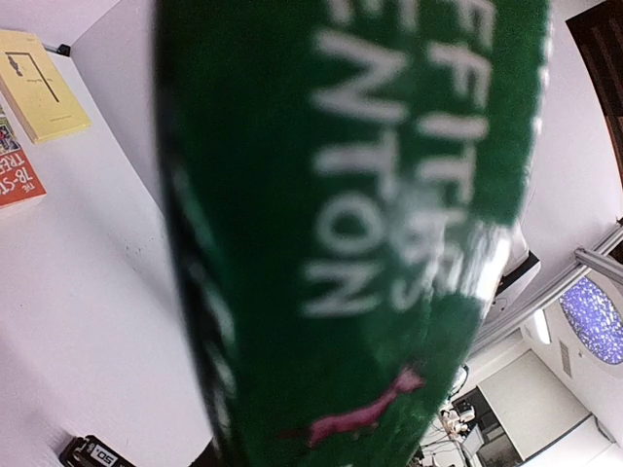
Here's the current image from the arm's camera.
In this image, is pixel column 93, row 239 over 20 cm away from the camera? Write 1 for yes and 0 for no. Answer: 1
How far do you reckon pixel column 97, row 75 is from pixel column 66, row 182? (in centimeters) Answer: 33.4 cm
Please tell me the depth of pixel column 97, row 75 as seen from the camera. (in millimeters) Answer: 548 mm
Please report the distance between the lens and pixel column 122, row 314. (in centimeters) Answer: 34.8 cm
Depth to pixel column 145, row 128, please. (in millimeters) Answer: 576 mm
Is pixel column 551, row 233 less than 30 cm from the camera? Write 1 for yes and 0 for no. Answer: 0
